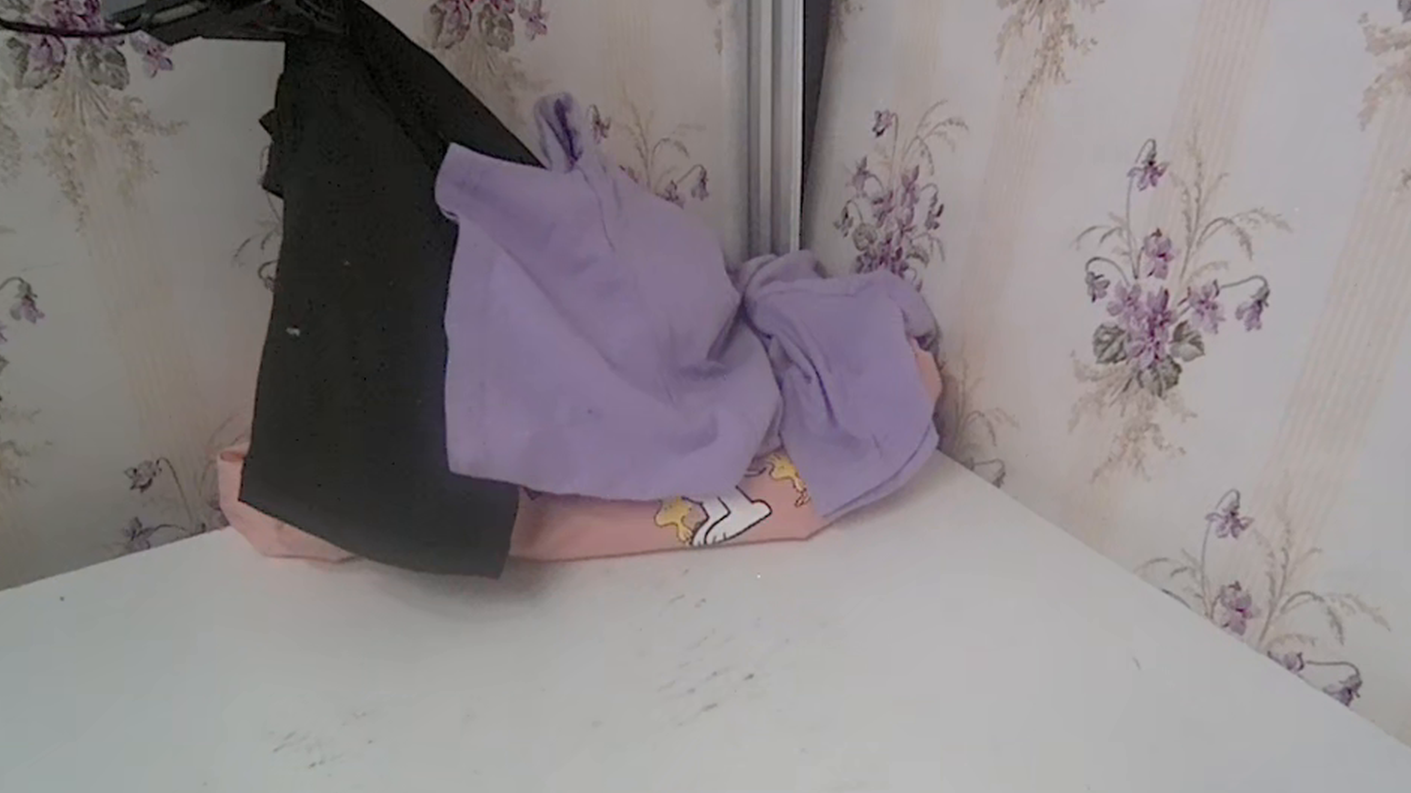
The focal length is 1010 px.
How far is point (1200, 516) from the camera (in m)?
0.56
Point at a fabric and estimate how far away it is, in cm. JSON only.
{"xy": [844, 330], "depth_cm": 67.0}
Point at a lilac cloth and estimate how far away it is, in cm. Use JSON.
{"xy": [635, 374], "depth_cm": 60.9}
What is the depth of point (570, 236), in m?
0.58
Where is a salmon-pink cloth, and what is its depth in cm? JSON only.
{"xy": [765, 511], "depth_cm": 58.5}
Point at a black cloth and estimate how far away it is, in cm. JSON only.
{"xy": [365, 119], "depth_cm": 51.7}
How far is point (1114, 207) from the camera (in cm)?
58.6
